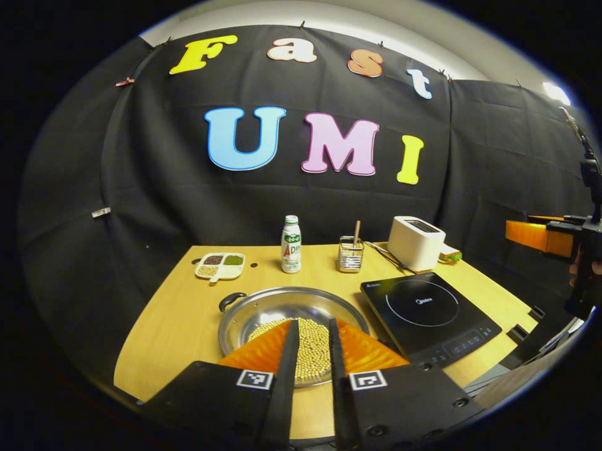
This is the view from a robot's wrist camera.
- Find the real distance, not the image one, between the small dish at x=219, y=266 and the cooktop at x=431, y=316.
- approx. 631 mm
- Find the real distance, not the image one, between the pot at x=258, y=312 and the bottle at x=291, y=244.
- approx. 270 mm
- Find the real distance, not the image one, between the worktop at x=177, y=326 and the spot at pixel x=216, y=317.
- approx. 109 mm
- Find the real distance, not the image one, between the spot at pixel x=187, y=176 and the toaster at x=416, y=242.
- approx. 908 mm
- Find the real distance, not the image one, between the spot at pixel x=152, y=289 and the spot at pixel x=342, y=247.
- approx. 941 mm
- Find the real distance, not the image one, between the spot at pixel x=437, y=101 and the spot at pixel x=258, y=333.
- approx. 1424 mm
